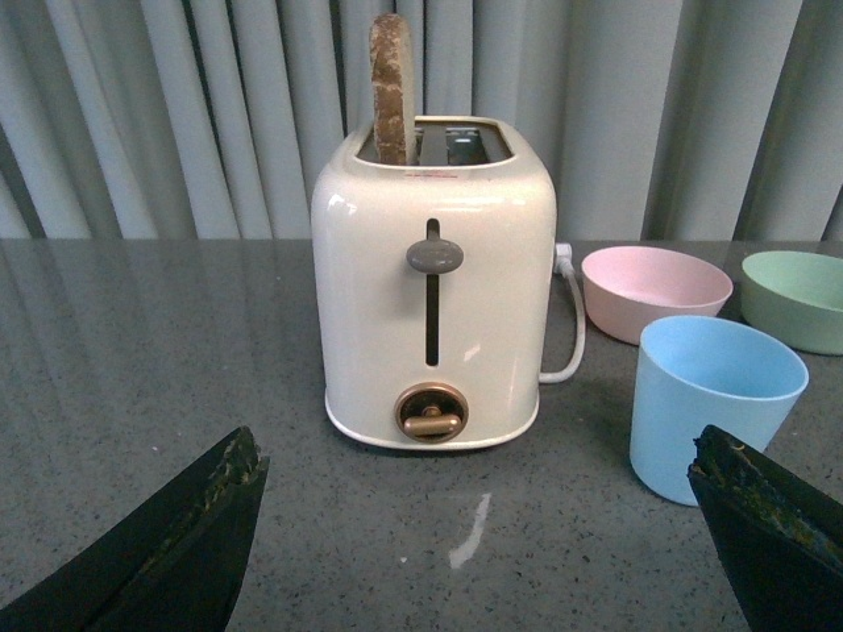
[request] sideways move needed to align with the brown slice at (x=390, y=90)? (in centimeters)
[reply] 2.5 centimeters left
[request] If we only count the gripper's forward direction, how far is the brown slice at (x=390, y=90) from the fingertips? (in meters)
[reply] About 0.233 meters
